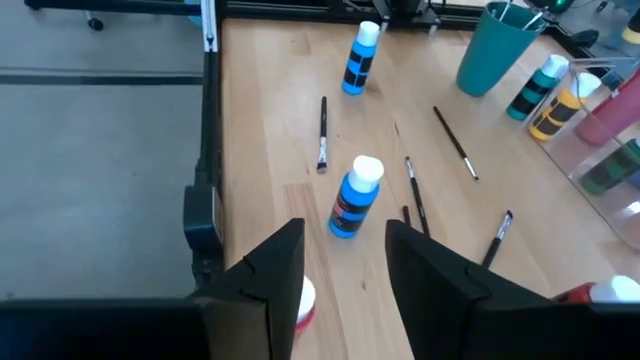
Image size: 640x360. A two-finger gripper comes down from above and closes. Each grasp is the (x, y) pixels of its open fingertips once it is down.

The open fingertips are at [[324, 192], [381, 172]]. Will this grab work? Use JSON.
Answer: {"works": true}

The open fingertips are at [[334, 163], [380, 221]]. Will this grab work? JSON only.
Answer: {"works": true}

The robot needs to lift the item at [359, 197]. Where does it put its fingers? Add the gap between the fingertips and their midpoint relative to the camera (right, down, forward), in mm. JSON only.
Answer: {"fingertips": [[331, 178], [386, 201]], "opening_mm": 54, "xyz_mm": [36, 11, 295]}

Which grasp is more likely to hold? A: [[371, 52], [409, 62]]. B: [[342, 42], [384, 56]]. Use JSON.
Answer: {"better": "B", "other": "finger_hits_object"}

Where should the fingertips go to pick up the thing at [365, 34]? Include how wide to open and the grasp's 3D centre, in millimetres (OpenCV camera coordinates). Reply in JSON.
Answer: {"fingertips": [[344, 43], [382, 53]], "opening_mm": 54, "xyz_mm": [62, -176, 445]}

